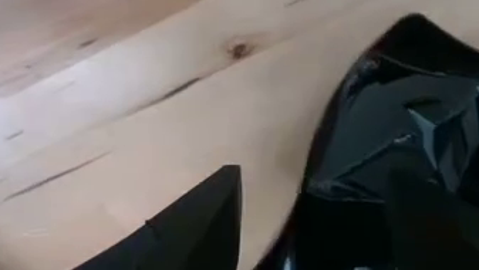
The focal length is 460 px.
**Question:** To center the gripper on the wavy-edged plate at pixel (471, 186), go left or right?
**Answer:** right

